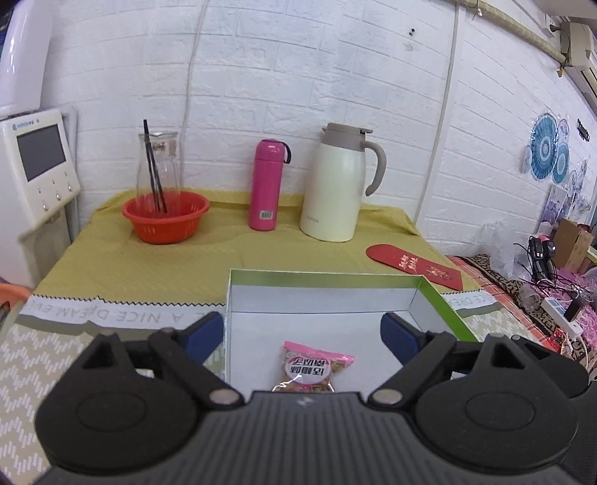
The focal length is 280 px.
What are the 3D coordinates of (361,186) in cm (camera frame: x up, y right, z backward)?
(13.7, 11.9, -60.0)

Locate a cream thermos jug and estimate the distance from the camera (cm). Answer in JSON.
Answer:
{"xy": [338, 183], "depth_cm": 58.0}

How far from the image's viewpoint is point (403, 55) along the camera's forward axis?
0.570 m

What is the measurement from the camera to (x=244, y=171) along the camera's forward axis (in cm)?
62.7

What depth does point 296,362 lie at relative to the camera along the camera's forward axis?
0.847 ft

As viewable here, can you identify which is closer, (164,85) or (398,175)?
(164,85)

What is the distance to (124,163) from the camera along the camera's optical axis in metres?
0.531

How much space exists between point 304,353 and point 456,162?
30.39 inches

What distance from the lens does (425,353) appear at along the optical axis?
0.079 m

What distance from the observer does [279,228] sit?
0.655 m

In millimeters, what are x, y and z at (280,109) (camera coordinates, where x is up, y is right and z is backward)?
(319, -63, -579)

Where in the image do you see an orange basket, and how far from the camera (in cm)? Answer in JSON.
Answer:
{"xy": [166, 222], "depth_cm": 44.2}

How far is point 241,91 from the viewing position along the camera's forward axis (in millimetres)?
536

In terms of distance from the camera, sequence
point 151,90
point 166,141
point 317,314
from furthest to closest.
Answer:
point 151,90 > point 166,141 > point 317,314

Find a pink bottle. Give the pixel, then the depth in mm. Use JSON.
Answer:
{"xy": [267, 185], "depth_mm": 582}

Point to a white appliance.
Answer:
[32, 168]

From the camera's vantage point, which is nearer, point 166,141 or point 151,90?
point 166,141

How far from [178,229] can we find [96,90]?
416 millimetres

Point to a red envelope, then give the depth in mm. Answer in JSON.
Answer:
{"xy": [414, 265], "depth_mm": 580}

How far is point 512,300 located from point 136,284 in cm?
93.5

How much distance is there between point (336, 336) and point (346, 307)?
5.3 cm

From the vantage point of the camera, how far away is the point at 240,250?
519 millimetres
